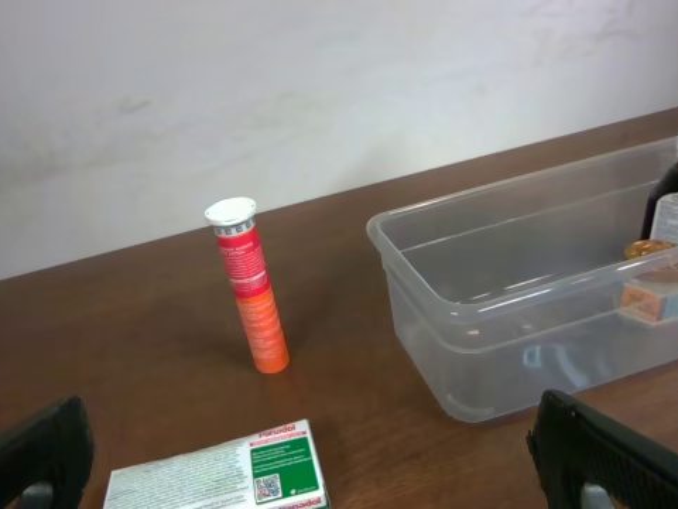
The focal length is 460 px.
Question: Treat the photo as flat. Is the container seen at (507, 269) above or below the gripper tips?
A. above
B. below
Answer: A.

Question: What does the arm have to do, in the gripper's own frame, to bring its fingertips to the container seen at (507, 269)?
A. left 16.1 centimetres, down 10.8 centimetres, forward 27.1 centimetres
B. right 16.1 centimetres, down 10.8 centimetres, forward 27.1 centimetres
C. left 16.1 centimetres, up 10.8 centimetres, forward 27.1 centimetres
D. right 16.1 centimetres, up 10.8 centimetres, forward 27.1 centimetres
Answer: B.

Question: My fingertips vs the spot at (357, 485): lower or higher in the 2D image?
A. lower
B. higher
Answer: B.

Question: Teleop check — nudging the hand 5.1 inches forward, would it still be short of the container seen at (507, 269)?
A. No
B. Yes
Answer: B.

